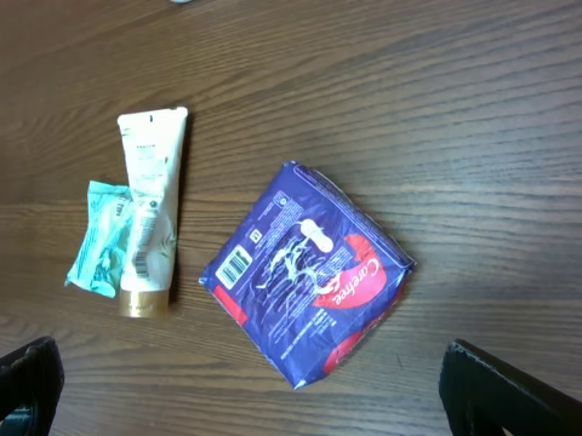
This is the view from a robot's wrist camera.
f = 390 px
How far off is the pale green plastic packet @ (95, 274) from whoever took this picture? (Unit: cm)
Answer:
40.4 cm
Give the horizontal offset in the image from the fingertips to the pale green plastic packet. (Unit: cm)
Answer:
left: 16.0 cm
